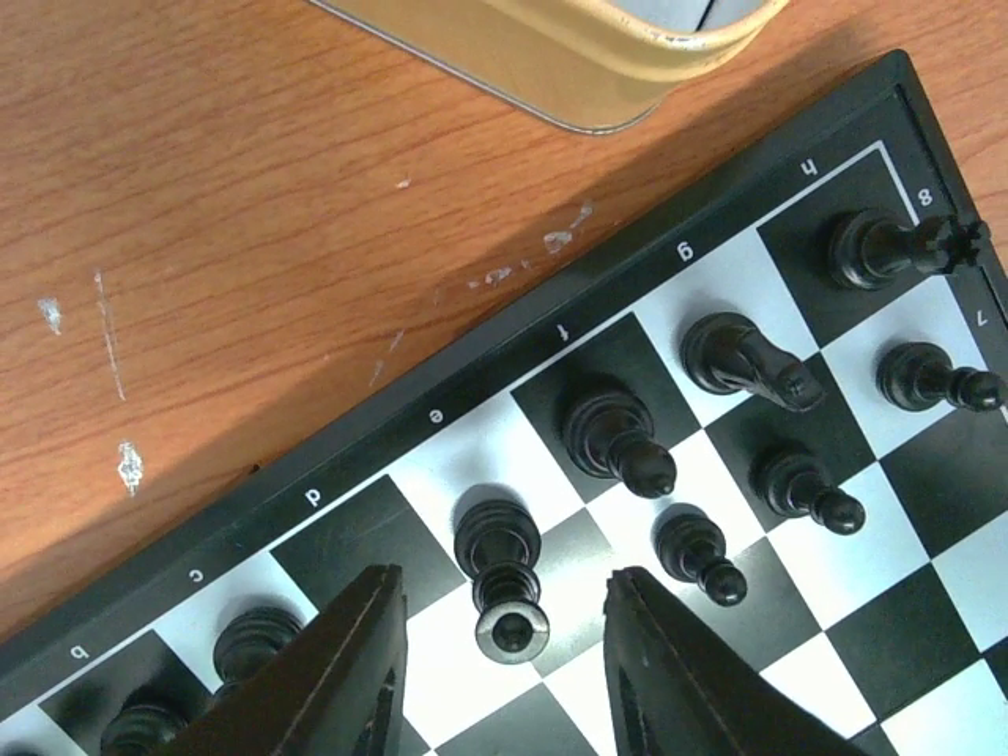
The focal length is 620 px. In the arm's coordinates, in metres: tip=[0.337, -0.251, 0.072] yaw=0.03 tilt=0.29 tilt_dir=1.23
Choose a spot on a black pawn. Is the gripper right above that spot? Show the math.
Black pawn: at (690, 542)
Spot straight below the gripper: (493, 538)
Offset right in the picture ≈ 0.044 m
Offset up in the picture ≈ -0.008 m
Picture right, in the arm's axes = (cos(yaw), sin(yaw)) = (cos(0.03), sin(0.03)) = (1.000, 0.030)
Picture up, in the arm's axes = (-sin(yaw), cos(yaw)) = (-0.030, 1.000)
Move = offset right × picture right + offset up × picture up = 0.044 × (1.000, 0.030) + (-0.008) × (-0.030, 1.000) = (0.044, -0.007) m
New position = tip + move = (0.337, -0.251) + (0.044, -0.007) = (0.381, -0.258) m
Length of the move = √(0.044² + (-0.007)²) = 0.045 m
Lined up (within 0.02 m)? 0.045 ≥ 0.02, so no
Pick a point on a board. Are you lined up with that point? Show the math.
Board: at (876, 626)
Spot straight below the gripper: (493, 538)
Offset right in the picture ≈ 0.096 m
Offset up in the picture ≈ -0.036 m
Picture right, in the arm's axes = (cos(yaw), sin(yaw)) = (cos(0.03), sin(0.03)) = (1.000, 0.030)
Picture up, in the arm's axes = (-sin(yaw), cos(yaw)) = (-0.030, 1.000)
Move = offset right × picture right + offset up × picture up = 0.096 × (1.000, 0.030) + (-0.036) × (-0.030, 1.000) = (0.097, -0.033) m
New position = tip + move = (0.337, -0.251) + (0.097, -0.033) = (0.434, -0.284) m
Length of the move = √(0.097² + (-0.033)²) = 0.102 m
Lined up (within 0.02 m)? 0.102 ≥ 0.02, so no
